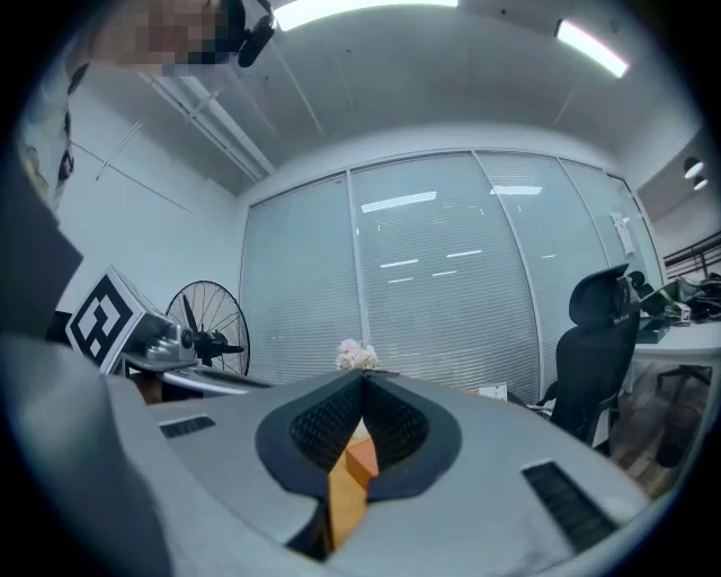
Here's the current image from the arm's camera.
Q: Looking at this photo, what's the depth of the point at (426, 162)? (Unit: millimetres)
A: The point at (426, 162) lies at roughly 1159 mm from the camera.
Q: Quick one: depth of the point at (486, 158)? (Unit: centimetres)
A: From where the picture was taken, the point at (486, 158) is about 105.6 cm away.
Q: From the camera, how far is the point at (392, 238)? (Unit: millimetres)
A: Measured from the camera, the point at (392, 238) is 1095 mm away.
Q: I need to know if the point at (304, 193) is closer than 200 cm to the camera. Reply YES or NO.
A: YES
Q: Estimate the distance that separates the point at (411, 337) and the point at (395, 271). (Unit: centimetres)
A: The distance from the point at (411, 337) to the point at (395, 271) is 41.7 cm.
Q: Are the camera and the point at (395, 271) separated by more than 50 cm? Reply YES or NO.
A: YES
